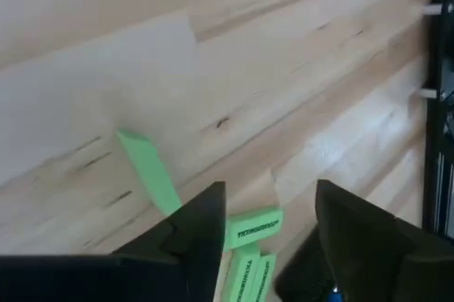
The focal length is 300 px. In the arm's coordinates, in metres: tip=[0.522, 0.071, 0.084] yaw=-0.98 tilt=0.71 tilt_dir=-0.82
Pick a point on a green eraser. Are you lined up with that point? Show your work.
Green eraser: pixel (141, 151)
Where the gripper would land, going straight down: (164, 143)
Offset right in the image: about -0.017 m
Offset up in the image: about -0.001 m
Image right, in the arm's axes = (cos(yaw), sin(yaw)) = (cos(-0.98), sin(-0.98)) = (0.557, -0.830)
Image up, in the arm's axes = (-sin(yaw), cos(yaw)) = (0.830, 0.557)
Move = offset right * image right + offset up * image up = -0.017 * (0.557, -0.830) + (-0.001) * (0.830, 0.557) = (-0.010, 0.014) m
New position = tip + move = (0.522, 0.071) + (-0.010, 0.014) = (0.512, 0.085) m
Length of the move = sqrt((-0.010)^2 + 0.014^2) = 0.017 m
Lined up (within 0.02 m)? 0.017 < 0.02, so yes
